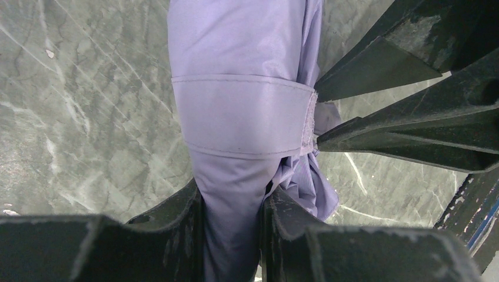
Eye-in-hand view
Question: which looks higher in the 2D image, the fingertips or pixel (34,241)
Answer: The fingertips

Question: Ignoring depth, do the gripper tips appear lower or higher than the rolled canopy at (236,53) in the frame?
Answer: Lower

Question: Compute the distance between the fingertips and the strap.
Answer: About 2.5 inches

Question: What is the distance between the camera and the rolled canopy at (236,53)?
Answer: About 3.5 inches

